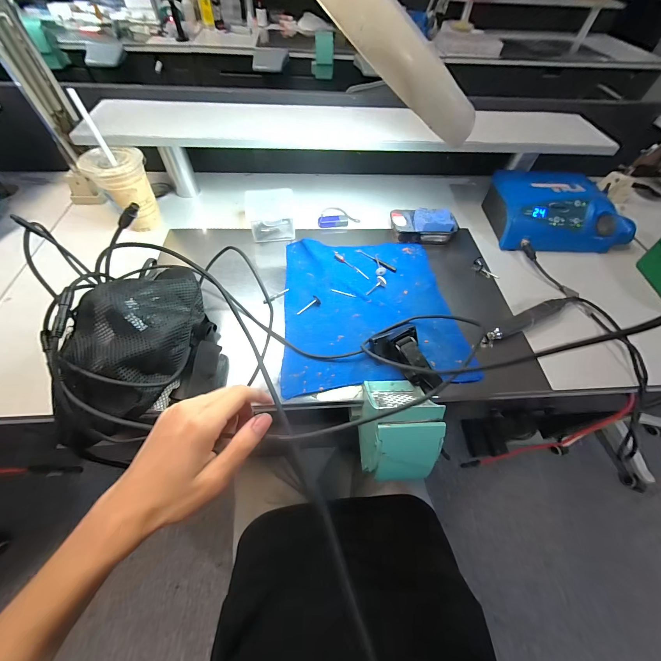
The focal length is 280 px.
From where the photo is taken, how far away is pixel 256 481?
52.8 cm

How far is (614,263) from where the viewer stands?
526 millimetres

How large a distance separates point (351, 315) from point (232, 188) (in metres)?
0.475

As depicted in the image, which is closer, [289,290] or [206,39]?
[289,290]

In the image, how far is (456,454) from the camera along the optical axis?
1113 millimetres

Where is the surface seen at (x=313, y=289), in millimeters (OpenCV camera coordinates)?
(-29, -69, 471)

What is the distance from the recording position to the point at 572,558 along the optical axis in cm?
97.3

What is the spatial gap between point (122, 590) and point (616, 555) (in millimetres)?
1654

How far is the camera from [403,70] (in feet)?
0.682

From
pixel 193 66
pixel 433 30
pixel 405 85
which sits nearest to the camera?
pixel 405 85

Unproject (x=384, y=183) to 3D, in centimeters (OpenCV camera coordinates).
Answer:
(14.0, -37.9, 72.2)

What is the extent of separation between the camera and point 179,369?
0.360m

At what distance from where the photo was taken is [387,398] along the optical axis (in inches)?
14.06

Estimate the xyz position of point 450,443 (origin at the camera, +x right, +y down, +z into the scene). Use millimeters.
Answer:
(477, 449, 1117)

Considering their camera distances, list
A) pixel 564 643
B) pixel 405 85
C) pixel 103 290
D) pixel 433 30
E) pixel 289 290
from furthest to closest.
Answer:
pixel 433 30 → pixel 564 643 → pixel 289 290 → pixel 103 290 → pixel 405 85

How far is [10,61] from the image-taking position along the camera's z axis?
1.274 feet

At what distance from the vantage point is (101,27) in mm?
1262

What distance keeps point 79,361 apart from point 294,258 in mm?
336

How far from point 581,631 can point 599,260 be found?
1.149 meters

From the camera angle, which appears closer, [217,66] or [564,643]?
[564,643]

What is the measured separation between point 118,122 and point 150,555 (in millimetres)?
1166

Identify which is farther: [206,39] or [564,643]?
[206,39]

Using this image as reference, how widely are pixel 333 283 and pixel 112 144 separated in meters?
0.422
